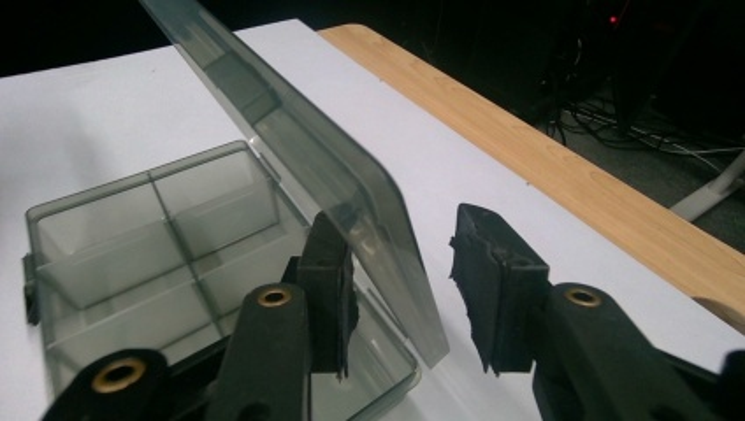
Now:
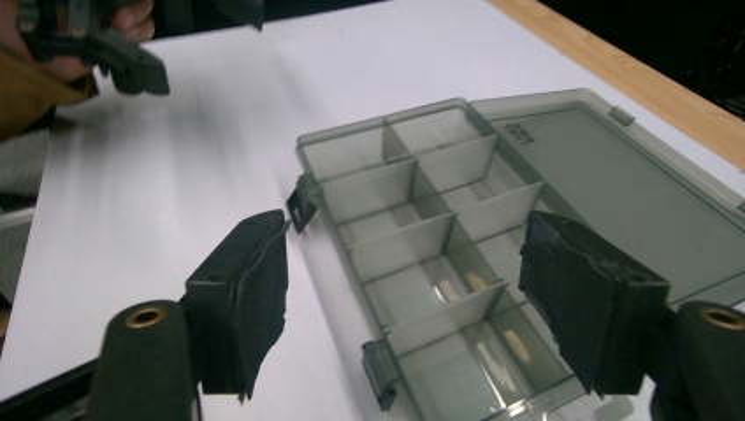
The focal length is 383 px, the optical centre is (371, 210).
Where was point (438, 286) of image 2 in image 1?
hidden
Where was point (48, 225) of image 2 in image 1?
out of view
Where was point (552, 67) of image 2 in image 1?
[370, 94]
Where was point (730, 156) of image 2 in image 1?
[528, 168]
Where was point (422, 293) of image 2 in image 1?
hidden
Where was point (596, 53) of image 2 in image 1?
[420, 76]
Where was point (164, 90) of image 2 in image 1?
out of view
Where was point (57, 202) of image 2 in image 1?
out of view
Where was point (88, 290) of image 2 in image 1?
out of view
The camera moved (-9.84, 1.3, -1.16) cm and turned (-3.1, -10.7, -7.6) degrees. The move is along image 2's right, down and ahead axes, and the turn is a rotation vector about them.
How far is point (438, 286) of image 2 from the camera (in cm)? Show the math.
Same point in image 1: hidden, so can't triangulate
Estimated depth ≈ 23.0 cm
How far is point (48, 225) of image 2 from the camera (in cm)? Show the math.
Same point in image 1: out of view, so can't triangulate
Estimated depth ≈ 26.0 cm
